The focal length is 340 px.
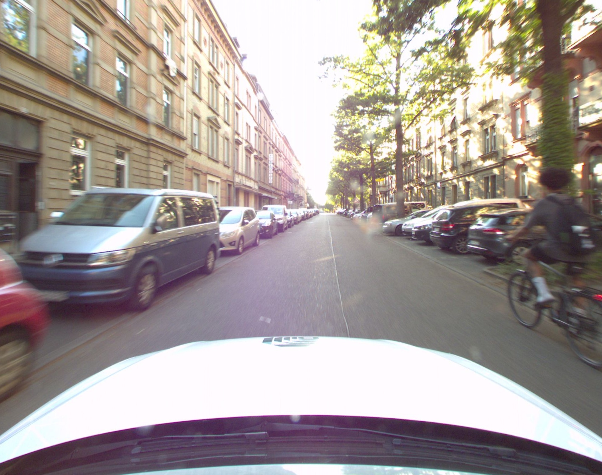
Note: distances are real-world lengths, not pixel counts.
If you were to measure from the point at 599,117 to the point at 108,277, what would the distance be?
697 inches

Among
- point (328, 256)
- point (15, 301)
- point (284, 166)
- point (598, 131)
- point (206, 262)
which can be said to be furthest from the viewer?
point (284, 166)

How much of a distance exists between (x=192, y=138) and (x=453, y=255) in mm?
16337

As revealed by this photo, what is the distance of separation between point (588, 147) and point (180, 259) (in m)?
18.4

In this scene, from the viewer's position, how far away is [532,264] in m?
4.13

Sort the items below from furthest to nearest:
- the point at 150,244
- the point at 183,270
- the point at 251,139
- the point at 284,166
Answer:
the point at 284,166 → the point at 251,139 → the point at 183,270 → the point at 150,244

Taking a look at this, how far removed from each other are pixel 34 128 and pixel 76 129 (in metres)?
1.32

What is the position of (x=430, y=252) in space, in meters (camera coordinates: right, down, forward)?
(4.41, 0.47, 12.09)

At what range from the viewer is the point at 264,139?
4480 cm

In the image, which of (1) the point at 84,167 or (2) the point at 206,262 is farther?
(1) the point at 84,167

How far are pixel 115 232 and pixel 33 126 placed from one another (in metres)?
7.37

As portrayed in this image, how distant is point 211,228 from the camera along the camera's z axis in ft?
27.1

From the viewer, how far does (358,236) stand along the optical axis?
19.2 m

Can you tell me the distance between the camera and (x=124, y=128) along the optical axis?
1338 centimetres

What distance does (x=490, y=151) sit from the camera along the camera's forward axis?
24973 millimetres

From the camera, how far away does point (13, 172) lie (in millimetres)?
8851

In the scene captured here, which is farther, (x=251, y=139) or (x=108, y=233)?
(x=251, y=139)

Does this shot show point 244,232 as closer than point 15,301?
No

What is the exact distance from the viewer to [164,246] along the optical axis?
585 cm

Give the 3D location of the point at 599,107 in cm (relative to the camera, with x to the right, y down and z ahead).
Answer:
(1167, -509, 1363)

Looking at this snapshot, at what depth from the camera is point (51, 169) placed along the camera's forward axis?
32.7 ft

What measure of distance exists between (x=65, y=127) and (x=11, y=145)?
1.54 metres

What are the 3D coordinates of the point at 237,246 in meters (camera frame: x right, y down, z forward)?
(-2.13, 0.26, 11.50)
